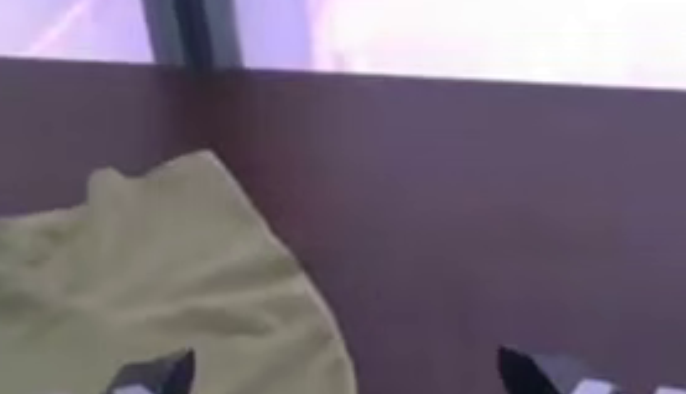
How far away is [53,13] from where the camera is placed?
2.864 feet

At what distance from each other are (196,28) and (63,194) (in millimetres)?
364

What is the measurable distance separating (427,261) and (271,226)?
98 mm

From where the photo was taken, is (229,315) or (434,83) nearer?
(229,315)

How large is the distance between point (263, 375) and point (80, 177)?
0.23 m

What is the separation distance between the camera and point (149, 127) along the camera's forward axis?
0.60 m

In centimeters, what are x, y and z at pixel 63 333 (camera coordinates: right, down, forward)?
(-14.8, 7.2, 42.7)

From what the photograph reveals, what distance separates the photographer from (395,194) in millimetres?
510

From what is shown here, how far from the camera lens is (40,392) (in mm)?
394

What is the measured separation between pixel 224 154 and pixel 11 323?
0.612ft

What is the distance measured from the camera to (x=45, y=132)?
0.60m

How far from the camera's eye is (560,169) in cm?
51.9

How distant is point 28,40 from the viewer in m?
0.90

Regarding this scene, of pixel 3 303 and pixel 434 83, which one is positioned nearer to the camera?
pixel 3 303

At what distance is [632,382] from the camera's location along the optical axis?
1.249ft

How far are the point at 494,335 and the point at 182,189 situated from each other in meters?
0.23

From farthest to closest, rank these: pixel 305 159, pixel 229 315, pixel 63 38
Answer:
pixel 63 38 → pixel 305 159 → pixel 229 315

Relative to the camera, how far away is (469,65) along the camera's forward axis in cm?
82.2

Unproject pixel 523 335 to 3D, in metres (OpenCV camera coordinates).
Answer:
(0.089, 0.068, 0.409)

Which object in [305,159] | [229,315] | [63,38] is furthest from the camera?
[63,38]

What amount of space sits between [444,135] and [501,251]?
12.8 centimetres

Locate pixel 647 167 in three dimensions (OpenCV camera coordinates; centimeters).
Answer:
(18.9, -1.9, 51.6)

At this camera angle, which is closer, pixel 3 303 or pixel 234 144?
pixel 3 303
